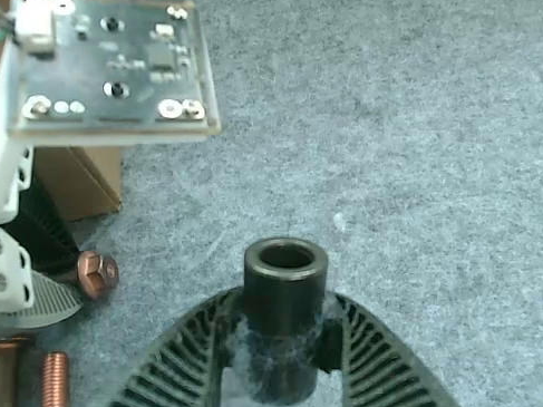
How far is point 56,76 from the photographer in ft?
0.38

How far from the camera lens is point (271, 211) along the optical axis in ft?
0.72

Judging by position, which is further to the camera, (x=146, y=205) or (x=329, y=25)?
(x=329, y=25)

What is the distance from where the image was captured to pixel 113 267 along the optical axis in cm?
21.2

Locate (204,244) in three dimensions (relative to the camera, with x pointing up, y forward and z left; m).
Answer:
(-0.018, 0.216, 0.028)

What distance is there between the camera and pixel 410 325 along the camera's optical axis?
7.31 inches

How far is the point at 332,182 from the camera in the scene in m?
0.22

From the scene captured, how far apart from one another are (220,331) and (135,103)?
5.5 cm

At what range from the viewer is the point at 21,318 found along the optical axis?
16.5cm

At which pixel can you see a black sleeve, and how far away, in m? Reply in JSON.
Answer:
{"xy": [287, 307], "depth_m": 0.104}

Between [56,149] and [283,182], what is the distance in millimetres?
92

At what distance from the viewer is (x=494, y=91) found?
0.773 ft

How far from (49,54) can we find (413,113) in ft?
0.55

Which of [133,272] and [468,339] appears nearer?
[468,339]

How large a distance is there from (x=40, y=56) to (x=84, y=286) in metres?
0.11

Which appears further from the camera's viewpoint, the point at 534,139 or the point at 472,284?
the point at 534,139

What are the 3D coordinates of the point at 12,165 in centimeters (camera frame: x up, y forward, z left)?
(0.9, 12.9, 6.3)

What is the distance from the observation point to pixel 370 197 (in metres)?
0.22
